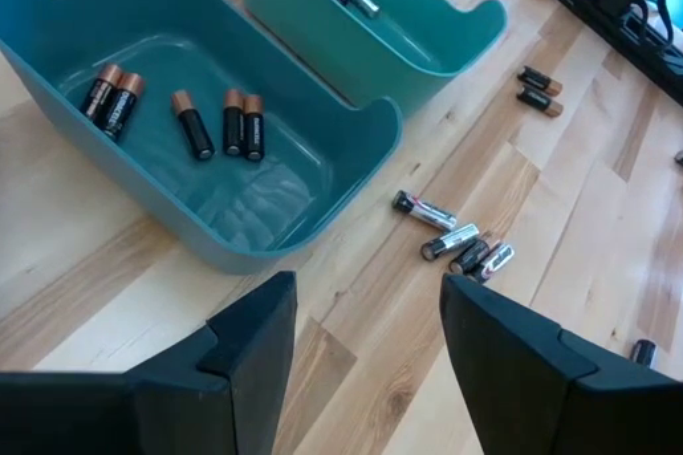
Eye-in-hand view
Operator: Sideways move to line up with the teal bin at [244, 208], please. In cm, please. Roughly is fine.
Robot: left 7
Operator: how much to move the arm left or right and up or down so it lines up with the silver-and-black battery at [649, 349]
In cm, please. Roughly is fine.
Robot: right 24; down 16
Operator: What's the distance between the gripper's fingertips and the silvery-grey battery at [454, 242]? In cm, please. Roughly is fine. Just the number.
Robot: 22
Operator: How far to go forward till I'm level with the silver-and-black battery at [649, 349]? In cm, please. Roughly is fine. Just the number.
Robot: 19
